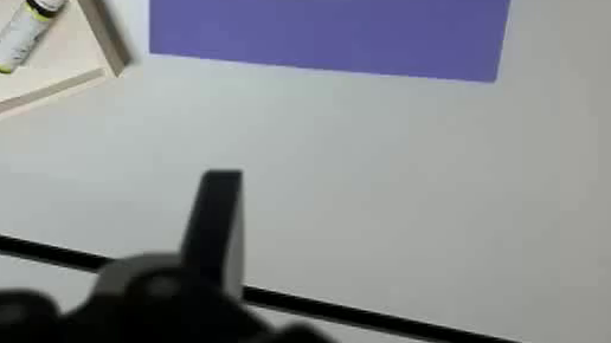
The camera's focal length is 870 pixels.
Prompt: Distance from camera to the surface at (338,37): does it exceed 300 millimeters? Format: JSON
Response: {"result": true}

Prompt: In this image, is the surface at (288,91) over 300 millimeters away from the camera? Format: JSON
Response: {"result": true}

Prompt: I'd like the distance from the camera to the surface at (342,85). Report lengths in mm. Format: JSON
Response: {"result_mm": 652}

Prompt: How far apart, point to point, are the surface at (298,185) and the surface at (34,193)? Report lengths in mm. Format: JSON
Response: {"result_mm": 216}

Prompt: Given 490 millimeters, is the surface at (293,98) nearer the camera than that? Format: JSON
Response: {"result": false}

Prompt: Looking at this photo, what's the depth of the surface at (34,193)? Report lengths in mm. Format: JSON
Response: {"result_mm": 714}

Prompt: Tell me the distance from the camera to the surface at (298,185). Report lengths in mm. Format: JSON
Response: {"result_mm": 695}

